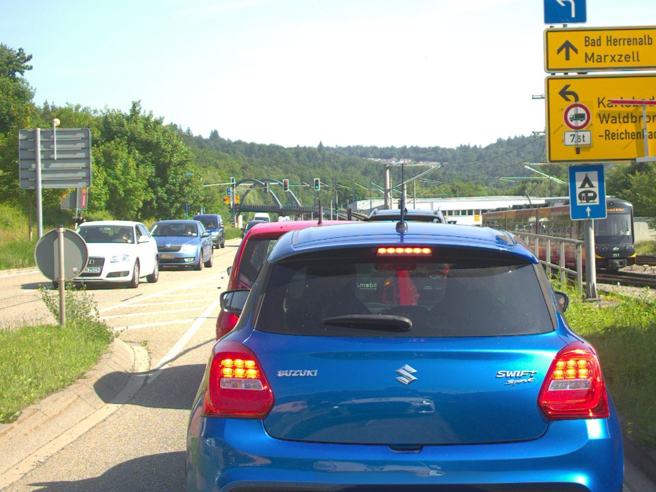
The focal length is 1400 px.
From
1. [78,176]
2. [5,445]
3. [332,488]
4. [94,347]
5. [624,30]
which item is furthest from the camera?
[78,176]

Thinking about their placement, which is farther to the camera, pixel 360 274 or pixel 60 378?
pixel 60 378

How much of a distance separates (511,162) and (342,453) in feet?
47.1

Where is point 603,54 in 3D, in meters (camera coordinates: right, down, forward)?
(3.75, -2.60, 19.10)

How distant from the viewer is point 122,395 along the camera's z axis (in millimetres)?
11763

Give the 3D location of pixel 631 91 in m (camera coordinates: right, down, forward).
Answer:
(4.13, -2.10, 19.07)

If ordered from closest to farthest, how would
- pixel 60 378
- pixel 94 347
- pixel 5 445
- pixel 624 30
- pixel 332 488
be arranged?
pixel 332 488, pixel 5 445, pixel 60 378, pixel 94 347, pixel 624 30

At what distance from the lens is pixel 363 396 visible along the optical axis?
5240 mm

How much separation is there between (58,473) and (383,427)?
12.1 feet

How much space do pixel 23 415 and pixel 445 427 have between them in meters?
4.94

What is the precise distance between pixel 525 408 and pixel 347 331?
2.39 ft

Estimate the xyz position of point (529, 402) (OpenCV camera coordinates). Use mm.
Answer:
(752, 581, 5240)

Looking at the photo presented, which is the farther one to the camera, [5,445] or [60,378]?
[60,378]

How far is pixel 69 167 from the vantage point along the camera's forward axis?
6048cm

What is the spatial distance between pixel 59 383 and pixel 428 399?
640cm

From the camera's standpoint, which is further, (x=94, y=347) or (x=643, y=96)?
(x=643, y=96)

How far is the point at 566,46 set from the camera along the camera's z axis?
1913 centimetres

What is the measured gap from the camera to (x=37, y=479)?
8227 mm

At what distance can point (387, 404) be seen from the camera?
5.21 meters

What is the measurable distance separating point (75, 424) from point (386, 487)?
17.5 feet

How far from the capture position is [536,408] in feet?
17.2

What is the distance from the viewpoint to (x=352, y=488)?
524cm

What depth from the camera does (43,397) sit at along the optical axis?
10.4 metres
